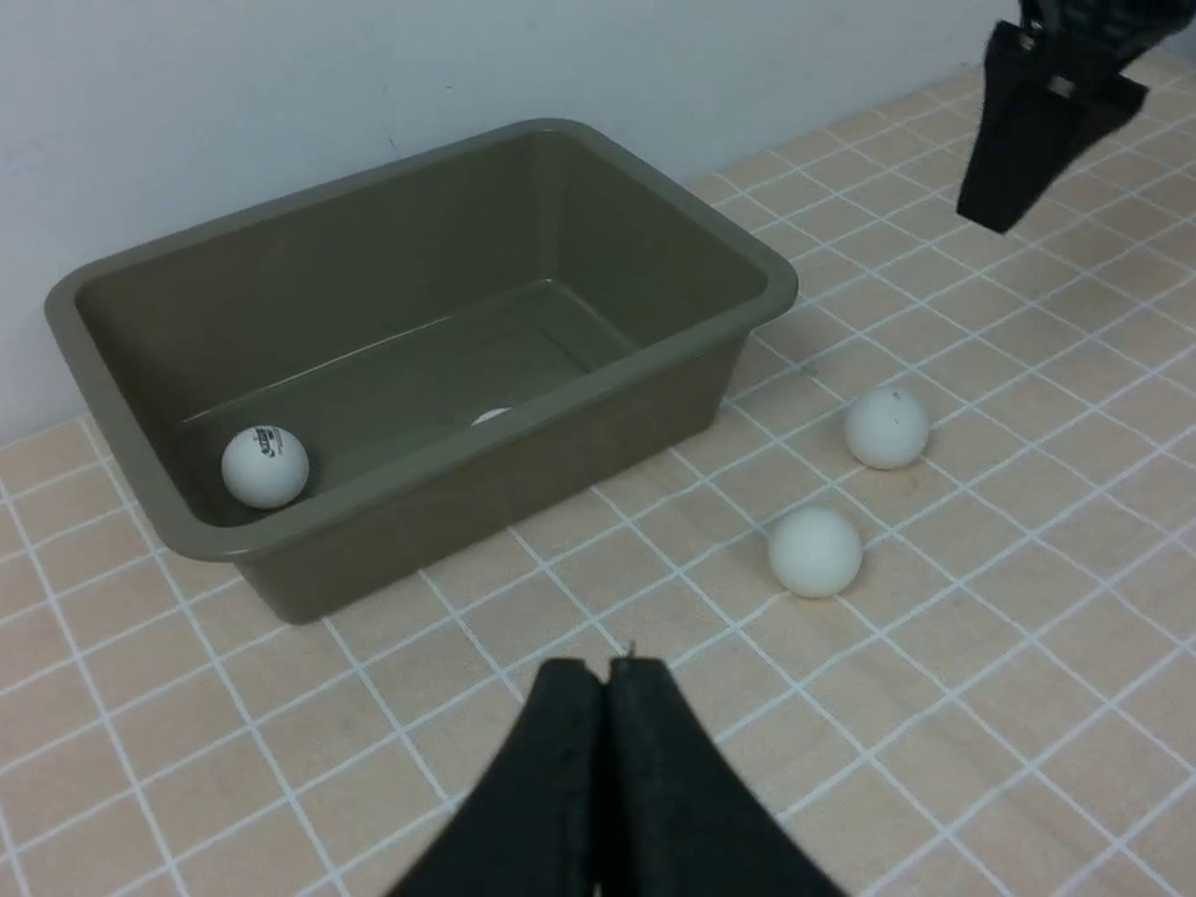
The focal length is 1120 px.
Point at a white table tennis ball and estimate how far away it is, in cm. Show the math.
Position in the image: (267, 459)
Edges: (226, 486), (303, 448)
Span in pixels = sqrt((303 - 226)**2 + (486 - 448)**2) = 86 px
Physical span ~ 4.0 cm
Depth = focal length * physical span / span in pixels = 1120 * 4.0 / 86 = 52.1 cm
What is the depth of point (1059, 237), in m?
0.73
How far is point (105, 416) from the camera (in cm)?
47.6
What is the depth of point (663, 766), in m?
0.09
